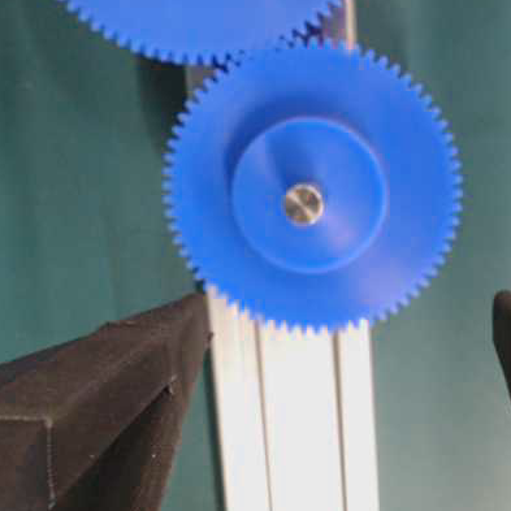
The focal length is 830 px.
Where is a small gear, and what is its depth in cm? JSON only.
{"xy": [314, 186], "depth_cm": 26.9}
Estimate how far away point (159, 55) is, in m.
0.273
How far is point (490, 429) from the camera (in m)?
0.355
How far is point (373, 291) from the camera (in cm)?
28.4
